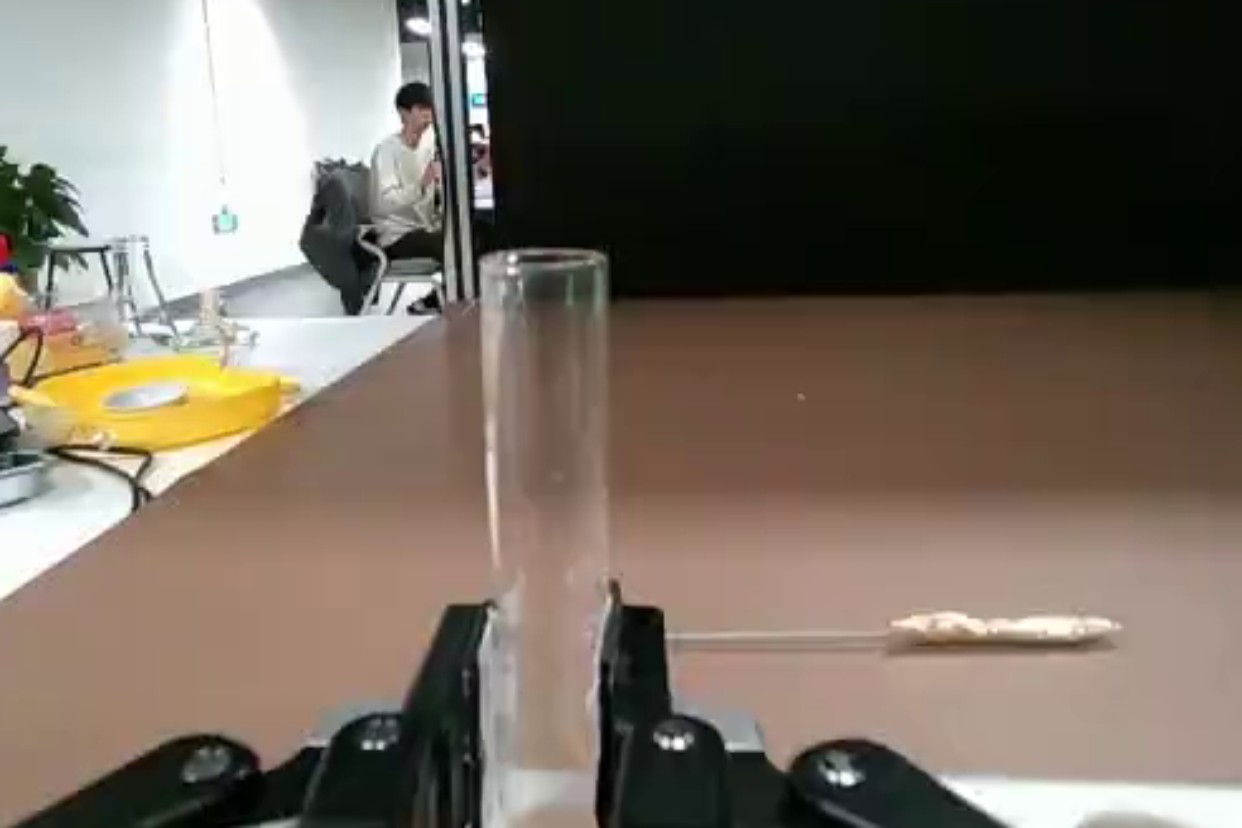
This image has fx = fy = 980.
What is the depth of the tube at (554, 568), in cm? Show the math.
Physical span ≈ 1.6 cm
Endpoints: (492, 569), (606, 568)
Span in the image = √((606 − 492)² + (569 − 568)²) = 114 px
Distance = focal length × physical span ÷ span in the image = 980 × 1.6 ÷ 114 = 13.8 cm
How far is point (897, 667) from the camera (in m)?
0.38
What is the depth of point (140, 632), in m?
0.44
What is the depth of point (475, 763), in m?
0.14
